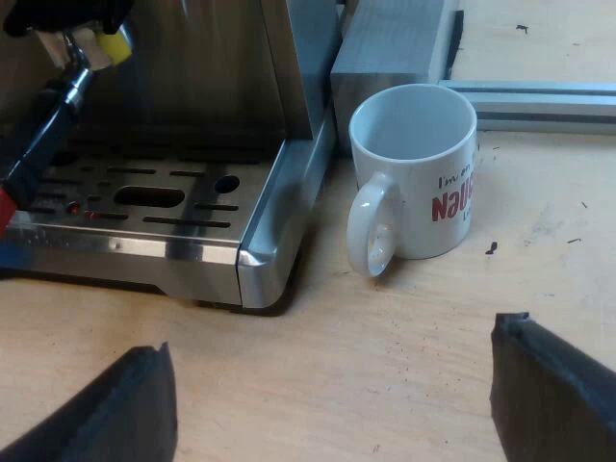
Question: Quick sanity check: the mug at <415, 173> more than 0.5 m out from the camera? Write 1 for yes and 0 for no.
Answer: 0

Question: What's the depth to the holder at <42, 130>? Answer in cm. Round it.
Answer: 33

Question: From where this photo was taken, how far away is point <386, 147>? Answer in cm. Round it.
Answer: 43

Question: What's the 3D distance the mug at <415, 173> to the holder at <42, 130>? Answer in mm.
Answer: 215

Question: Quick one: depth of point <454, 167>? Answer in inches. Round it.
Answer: 14

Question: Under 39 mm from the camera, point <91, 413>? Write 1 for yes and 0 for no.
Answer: 0

